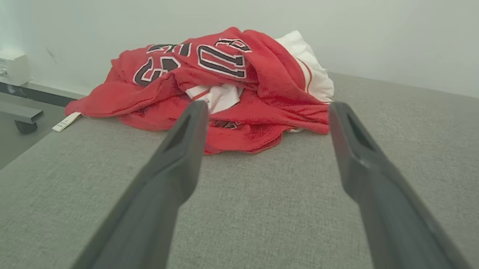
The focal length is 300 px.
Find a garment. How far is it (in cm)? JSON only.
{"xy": [232, 82], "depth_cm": 31.8}
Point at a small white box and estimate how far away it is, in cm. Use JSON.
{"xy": [10, 65], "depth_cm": 79.8}
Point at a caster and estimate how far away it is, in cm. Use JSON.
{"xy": [28, 127], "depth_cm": 74.4}
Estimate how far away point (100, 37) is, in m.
0.771
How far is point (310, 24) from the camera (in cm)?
65.0
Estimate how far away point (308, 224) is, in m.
0.236
